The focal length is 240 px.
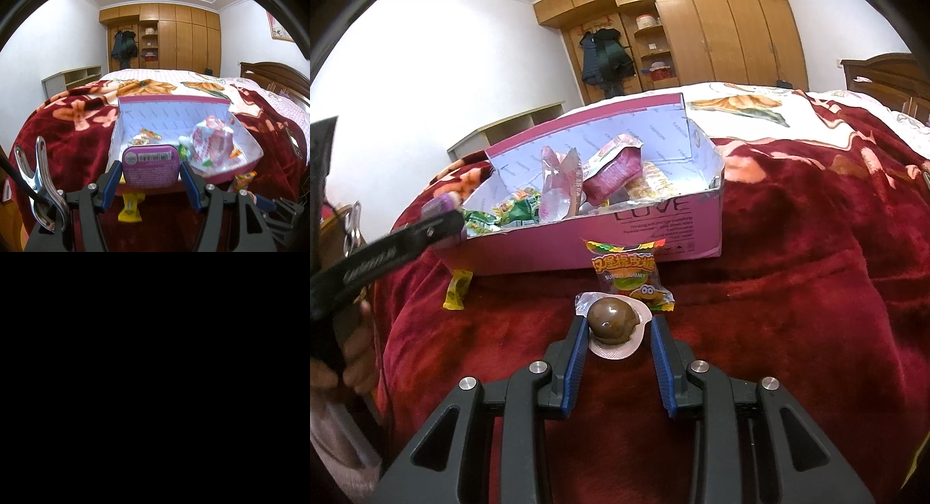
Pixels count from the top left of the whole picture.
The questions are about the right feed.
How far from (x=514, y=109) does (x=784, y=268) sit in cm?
245.2

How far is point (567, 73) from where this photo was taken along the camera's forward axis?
2.50m

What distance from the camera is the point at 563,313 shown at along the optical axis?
0.537 feet

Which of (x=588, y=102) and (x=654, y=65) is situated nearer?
(x=654, y=65)

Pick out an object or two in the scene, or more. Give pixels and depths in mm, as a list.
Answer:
- red blanket (794, 295): 107 mm
- sealed brown egg (614, 321): 111 mm
- pink box (659, 228): 140 mm

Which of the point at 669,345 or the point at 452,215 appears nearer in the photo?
the point at 669,345

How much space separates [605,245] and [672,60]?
313.8 centimetres

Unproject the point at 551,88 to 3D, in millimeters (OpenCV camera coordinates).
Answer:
(-842, -2075, 2235)

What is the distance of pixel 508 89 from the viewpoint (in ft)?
5.33

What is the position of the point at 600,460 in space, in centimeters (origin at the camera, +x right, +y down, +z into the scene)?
(-0.9, 9.0, 7.9)

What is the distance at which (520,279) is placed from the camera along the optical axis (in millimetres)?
200

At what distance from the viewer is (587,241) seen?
0.470 ft

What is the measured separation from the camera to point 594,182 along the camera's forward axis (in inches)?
7.27

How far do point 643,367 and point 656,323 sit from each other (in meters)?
0.03

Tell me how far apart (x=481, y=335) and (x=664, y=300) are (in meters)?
0.14

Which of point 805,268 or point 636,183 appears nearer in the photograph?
point 805,268

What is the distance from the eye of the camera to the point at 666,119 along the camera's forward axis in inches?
8.93

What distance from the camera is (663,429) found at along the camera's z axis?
8.6 cm
